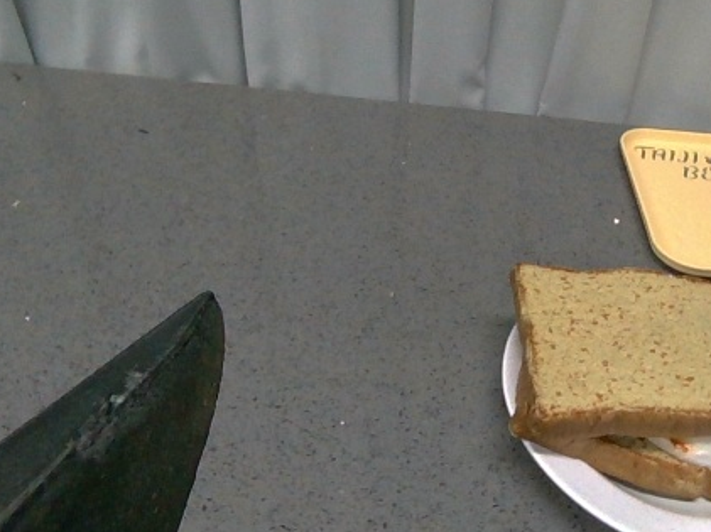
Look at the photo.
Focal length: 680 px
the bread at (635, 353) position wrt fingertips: right by 0.097 meters, then down by 0.190 meters, then forward by 0.193 meters
